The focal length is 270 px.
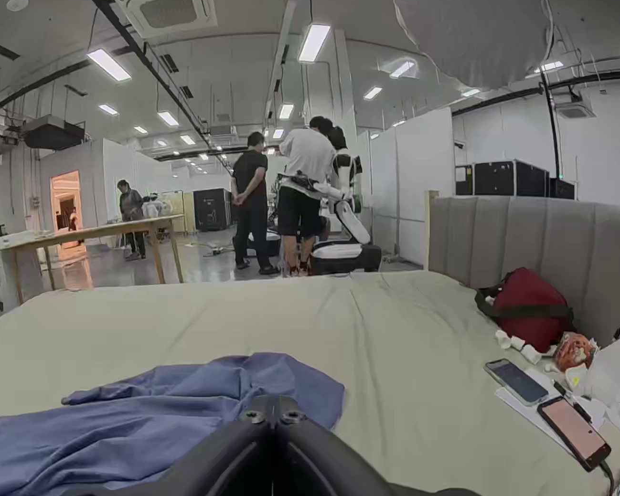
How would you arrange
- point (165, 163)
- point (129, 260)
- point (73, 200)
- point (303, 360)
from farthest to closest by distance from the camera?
point (165, 163)
point (73, 200)
point (129, 260)
point (303, 360)

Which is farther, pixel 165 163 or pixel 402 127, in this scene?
pixel 165 163

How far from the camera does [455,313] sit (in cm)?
71.1

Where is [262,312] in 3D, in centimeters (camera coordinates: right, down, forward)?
(-13.6, 18.7, 75.9)

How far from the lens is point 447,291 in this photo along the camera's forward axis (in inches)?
35.46

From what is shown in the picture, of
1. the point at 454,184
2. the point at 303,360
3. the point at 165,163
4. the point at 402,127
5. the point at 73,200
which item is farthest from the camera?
the point at 165,163

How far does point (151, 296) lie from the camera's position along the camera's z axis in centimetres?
92.1

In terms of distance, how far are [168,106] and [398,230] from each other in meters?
6.64

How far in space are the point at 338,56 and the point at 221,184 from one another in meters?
4.77

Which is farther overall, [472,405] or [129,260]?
[129,260]

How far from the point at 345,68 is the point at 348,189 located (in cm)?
482.5

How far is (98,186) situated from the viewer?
17.727 ft

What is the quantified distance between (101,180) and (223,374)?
740.4 cm

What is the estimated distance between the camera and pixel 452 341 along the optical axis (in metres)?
0.56

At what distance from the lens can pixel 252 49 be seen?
5.53 metres

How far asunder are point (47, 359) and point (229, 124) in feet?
28.96

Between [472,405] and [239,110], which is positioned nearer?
[472,405]

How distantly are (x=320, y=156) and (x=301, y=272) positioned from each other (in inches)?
45.43

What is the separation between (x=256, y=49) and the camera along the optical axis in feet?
18.25

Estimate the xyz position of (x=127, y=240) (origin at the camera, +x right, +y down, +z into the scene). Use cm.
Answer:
(-454.5, -30.6, 579.9)

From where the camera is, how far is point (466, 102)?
658.8cm

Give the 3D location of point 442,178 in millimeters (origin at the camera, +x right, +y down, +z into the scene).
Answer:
(1379, -743, 2601)

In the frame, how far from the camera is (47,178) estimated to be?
4925 mm
